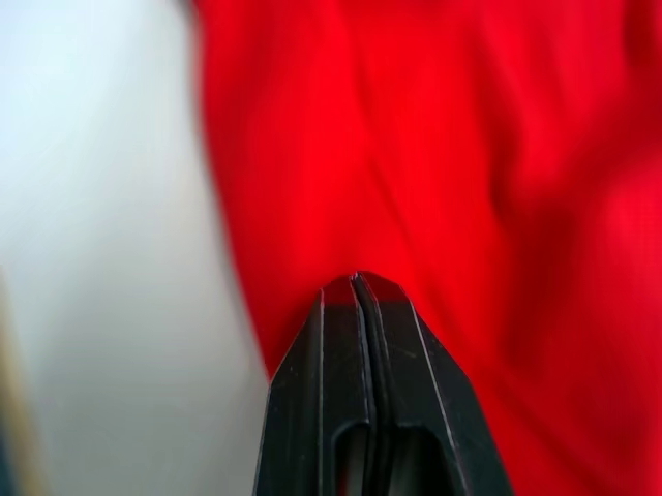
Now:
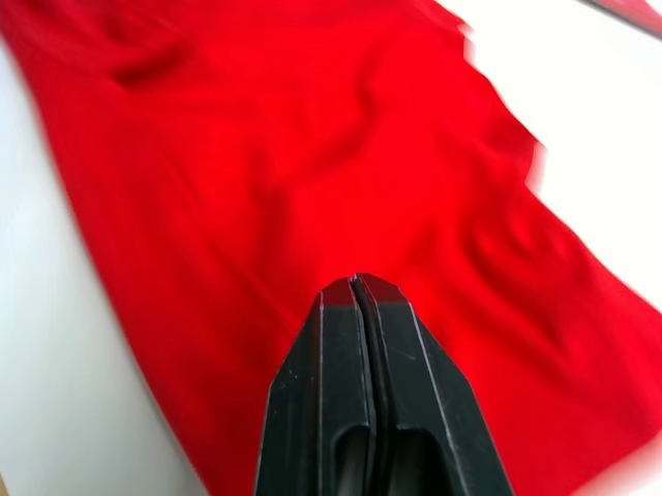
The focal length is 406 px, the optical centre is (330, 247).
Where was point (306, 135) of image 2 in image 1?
[572, 109]
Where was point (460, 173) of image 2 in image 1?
out of view
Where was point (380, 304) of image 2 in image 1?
on the gripper
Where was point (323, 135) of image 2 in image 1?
[597, 112]
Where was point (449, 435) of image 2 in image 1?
on the gripper
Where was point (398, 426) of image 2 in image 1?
on the gripper
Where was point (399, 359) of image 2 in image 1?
on the gripper
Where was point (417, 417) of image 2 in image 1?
on the gripper
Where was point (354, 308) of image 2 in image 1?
on the gripper
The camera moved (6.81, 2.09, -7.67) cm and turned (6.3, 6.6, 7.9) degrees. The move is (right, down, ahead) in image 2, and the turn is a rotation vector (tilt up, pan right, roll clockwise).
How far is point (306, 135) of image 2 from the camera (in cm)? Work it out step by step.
Same point in image 1: (572, 109)
Lens distortion: small
Without the rotation = (572, 109) rotated by (-6.3, -6.6, -7.9) degrees = (490, 137)
Shift in x = 490 - 306 = 184 px
Pixels from centre = 490 - 330 = 160 px
Depth = (focal length * move right - pixels from centre * move ahead) / shift = (406 * 6.81 - 160 * (-7.67)) / 184 = (2764.86 - (-1227.2)) / 184 = 3992.06 / 184 = 21.7 cm
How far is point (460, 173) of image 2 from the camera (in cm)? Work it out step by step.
Same point in image 1: out of view, so can't triangulate
Estimated depth ~ 22.0 cm
